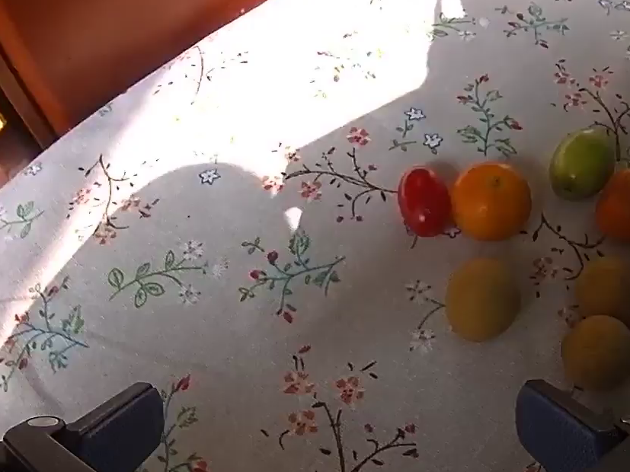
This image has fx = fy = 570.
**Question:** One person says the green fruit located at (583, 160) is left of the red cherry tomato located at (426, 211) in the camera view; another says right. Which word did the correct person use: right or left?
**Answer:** right

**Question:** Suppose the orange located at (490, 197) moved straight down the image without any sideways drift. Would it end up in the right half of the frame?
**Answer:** yes

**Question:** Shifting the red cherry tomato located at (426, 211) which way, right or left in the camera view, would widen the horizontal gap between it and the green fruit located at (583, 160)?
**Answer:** left

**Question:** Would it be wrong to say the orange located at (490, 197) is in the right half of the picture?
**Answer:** no

